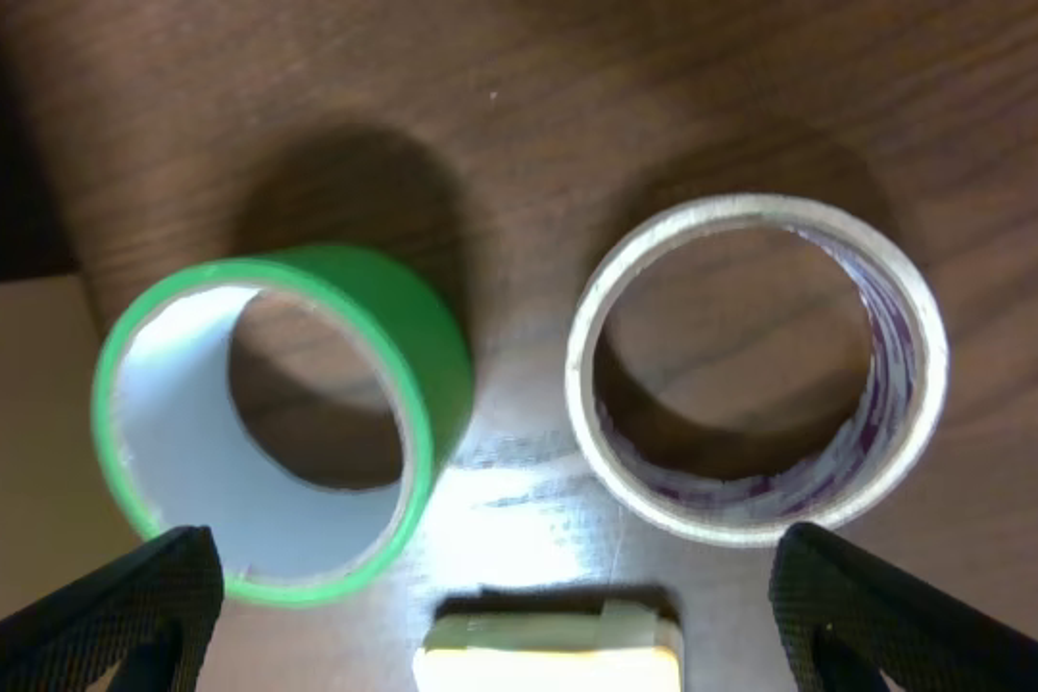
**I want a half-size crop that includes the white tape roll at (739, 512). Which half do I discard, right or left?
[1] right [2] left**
[2] left

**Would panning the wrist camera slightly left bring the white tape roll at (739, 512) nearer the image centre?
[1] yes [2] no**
[2] no

